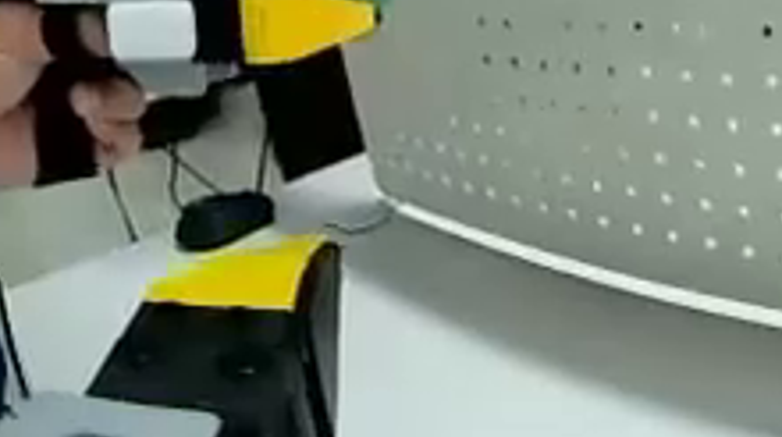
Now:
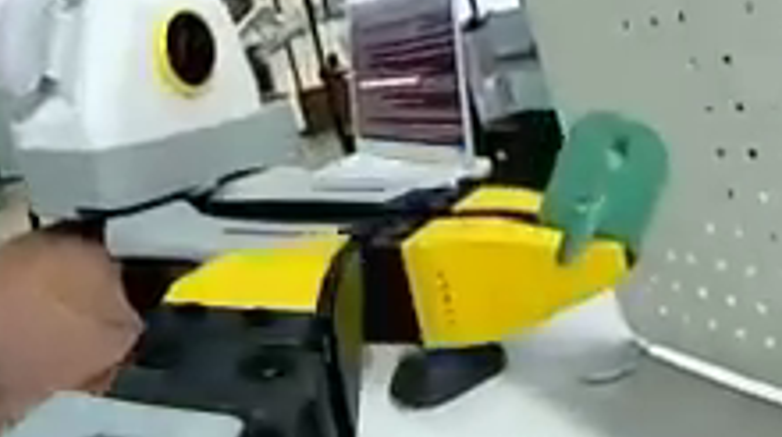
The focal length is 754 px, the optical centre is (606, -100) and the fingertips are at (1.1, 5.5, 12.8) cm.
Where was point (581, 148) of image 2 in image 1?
out of view
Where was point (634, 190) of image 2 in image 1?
out of view
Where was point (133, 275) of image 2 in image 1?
[49, 20]
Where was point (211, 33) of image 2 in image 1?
out of view
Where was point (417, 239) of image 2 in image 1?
out of view
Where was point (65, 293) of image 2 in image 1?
out of view
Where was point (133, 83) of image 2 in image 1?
out of view
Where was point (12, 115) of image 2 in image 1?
out of view
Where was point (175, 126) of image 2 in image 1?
out of view
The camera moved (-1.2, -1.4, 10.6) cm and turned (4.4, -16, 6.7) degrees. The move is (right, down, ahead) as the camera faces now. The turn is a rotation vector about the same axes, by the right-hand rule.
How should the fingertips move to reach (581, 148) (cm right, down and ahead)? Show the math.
Same point in image 1: out of view, so can't triangulate
Depth ≈ 16.7 cm
Right of the camera ≈ -0.6 cm
Down from the camera ≈ 5.7 cm
Offset = (right, down, depth) − fingertips = (-0.6, 5.7, 16.7) − (1.1, 5.5, 12.8) = (-1.7, 0.2, 3.9) cm
If I closed now, would that point be between the fingertips? no
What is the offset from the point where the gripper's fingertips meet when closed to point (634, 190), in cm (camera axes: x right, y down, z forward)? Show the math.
Same point in image 1: out of view, so can't triangulate
Depth ≈ 16.1 cm
Right of the camera ≈ 0.6 cm
Down from the camera ≈ 6.5 cm
Offset = (right, down, depth) − fingertips = (0.6, 6.5, 16.1) − (1.1, 5.5, 12.8) = (-0.5, 1.0, 3.3) cm
If I closed now, would that point be between the fingertips? no
